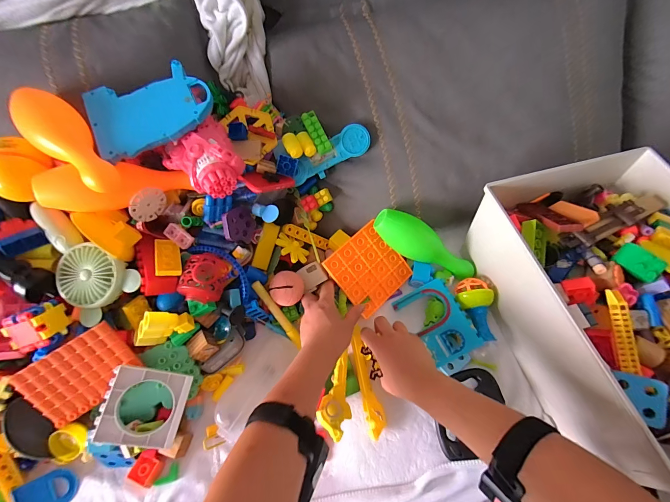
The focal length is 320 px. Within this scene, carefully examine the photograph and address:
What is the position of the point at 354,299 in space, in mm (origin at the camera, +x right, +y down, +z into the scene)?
(33, 84, 543)

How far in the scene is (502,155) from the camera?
1.824 feet

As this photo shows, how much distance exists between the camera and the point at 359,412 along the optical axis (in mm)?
488

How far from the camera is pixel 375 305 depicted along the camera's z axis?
0.56 m

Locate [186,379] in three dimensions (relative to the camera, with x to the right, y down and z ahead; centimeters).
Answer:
(-21.0, 18.1, 44.7)

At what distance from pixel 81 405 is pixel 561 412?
662 mm

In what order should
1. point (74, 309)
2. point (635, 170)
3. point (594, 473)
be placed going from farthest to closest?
point (635, 170) > point (74, 309) > point (594, 473)

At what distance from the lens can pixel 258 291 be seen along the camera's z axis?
51.3 centimetres

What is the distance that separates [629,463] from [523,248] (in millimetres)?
262

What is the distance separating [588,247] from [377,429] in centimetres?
39.1

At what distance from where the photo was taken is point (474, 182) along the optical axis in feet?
1.82

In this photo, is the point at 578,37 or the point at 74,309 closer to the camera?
the point at 74,309

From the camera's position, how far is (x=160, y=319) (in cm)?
42.8

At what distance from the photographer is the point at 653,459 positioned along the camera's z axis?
12.52 inches

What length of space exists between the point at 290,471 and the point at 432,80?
574mm

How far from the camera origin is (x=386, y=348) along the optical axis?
0.46 m

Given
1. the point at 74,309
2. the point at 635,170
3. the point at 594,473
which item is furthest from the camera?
the point at 635,170

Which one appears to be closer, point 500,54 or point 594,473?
point 594,473

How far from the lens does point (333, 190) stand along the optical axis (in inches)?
22.51

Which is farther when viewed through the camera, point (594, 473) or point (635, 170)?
point (635, 170)

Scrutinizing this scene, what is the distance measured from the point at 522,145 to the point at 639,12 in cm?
38.7

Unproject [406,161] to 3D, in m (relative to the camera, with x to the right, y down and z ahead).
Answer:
(0.122, -0.154, 0.540)

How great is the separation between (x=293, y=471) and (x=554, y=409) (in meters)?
0.40
